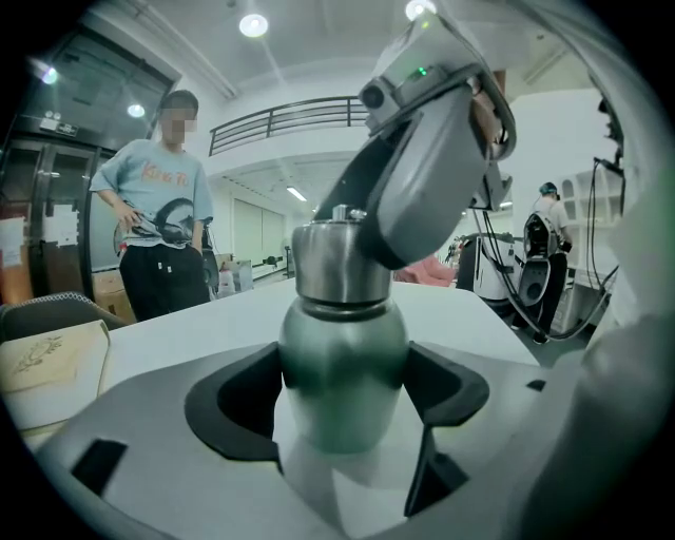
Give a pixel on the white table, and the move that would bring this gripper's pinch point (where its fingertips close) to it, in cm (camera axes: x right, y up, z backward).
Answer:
(212, 315), offset (-24.3, -3.7, -12.9)

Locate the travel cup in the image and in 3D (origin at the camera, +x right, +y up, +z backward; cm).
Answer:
[343,360], at (0.1, -4.2, -6.5)

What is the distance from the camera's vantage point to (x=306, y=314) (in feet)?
0.239

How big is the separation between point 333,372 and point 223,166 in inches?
147.84

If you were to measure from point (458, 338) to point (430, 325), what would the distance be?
48 millimetres

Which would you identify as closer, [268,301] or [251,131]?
[268,301]

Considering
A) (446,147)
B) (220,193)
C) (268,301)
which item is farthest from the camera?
(220,193)

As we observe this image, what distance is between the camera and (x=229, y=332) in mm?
195

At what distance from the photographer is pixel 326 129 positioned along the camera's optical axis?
2129 millimetres

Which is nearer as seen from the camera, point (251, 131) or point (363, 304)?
point (363, 304)

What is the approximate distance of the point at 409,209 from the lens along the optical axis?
0.035 m

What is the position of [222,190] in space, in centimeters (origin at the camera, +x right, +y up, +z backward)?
(-275.8, 177.1, -299.1)

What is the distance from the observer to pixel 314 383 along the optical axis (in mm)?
68

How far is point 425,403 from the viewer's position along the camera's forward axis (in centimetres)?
6.7

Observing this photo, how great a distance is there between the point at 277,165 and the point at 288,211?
235.9cm

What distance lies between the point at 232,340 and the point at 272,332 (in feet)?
0.185

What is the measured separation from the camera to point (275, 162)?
241.9 cm

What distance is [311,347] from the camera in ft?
0.224

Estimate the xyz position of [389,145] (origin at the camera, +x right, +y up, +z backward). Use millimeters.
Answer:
(33, 83, -91)
